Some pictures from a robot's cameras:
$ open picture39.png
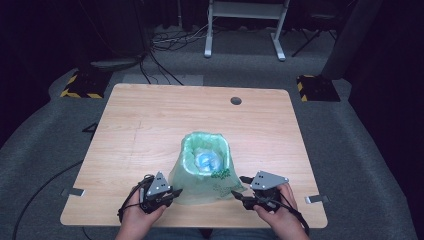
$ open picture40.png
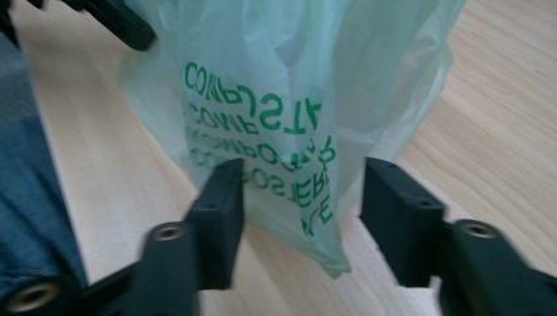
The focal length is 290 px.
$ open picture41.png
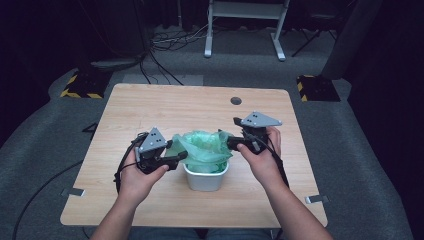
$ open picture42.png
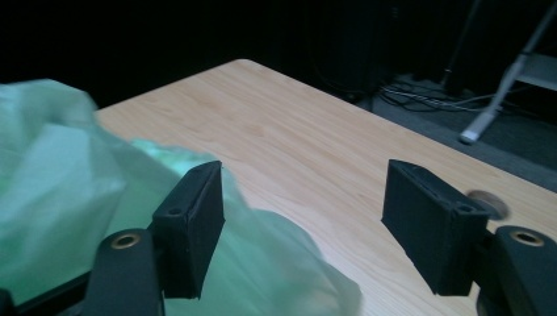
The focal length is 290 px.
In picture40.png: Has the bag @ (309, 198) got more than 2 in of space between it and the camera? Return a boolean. True
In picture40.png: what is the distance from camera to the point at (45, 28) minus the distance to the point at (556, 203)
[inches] The gap is 2.9 in.
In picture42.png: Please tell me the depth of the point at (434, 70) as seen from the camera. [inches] Depth: 77.2 in.
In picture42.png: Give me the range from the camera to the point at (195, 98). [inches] I'd estimate 20.6 in.
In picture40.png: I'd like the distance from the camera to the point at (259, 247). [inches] It's 6.5 in away.
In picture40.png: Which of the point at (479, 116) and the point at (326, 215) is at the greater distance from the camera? That would be the point at (479, 116).
